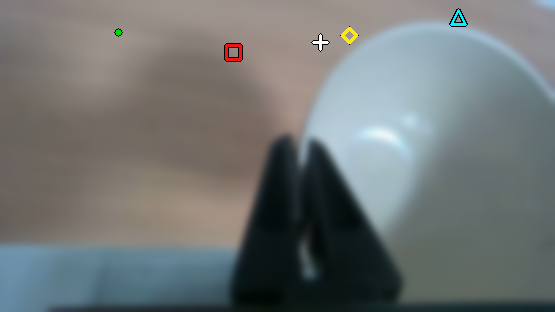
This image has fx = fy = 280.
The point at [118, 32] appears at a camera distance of 25.5 cm.
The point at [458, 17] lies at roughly 49.4 cm from the camera.
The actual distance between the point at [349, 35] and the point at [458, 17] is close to 27.5 cm.
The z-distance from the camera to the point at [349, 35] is 36.7 cm.
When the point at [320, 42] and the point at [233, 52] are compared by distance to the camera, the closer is the point at [233, 52].
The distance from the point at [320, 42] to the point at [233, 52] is 11.5 cm.
